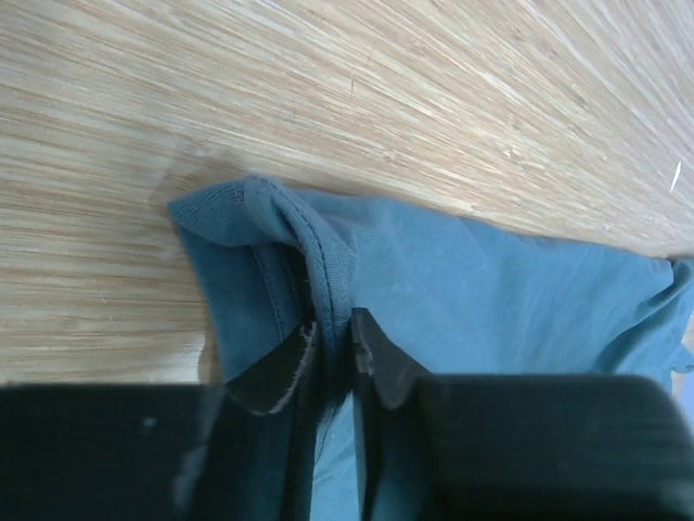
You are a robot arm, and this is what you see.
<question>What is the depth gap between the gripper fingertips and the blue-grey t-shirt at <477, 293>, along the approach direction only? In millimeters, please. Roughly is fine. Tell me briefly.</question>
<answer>Around 56mm forward.</answer>
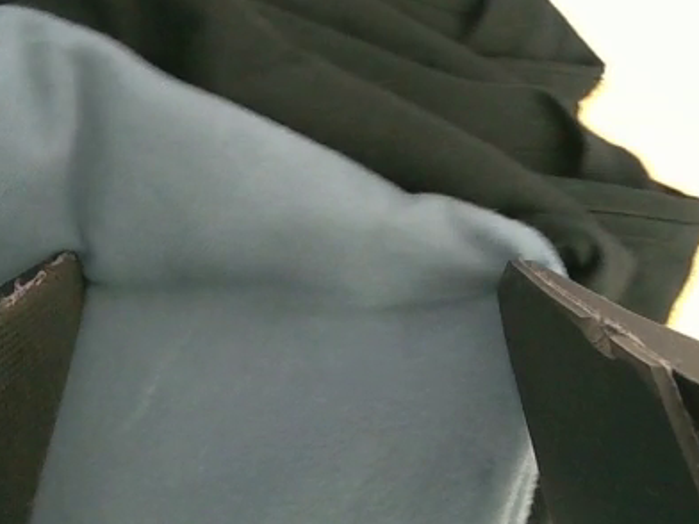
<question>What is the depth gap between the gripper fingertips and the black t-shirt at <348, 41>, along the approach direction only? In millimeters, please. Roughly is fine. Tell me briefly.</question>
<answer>Around 58mm forward.</answer>
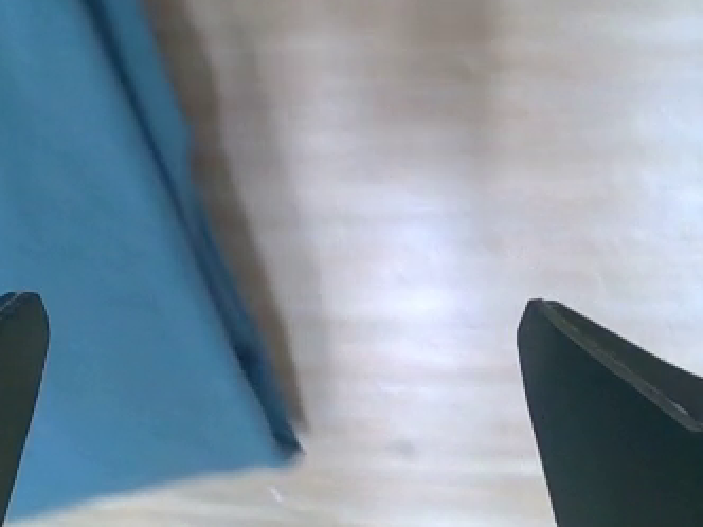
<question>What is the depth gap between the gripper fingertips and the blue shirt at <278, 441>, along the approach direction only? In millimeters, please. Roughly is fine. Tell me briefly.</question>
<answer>Around 32mm forward.</answer>
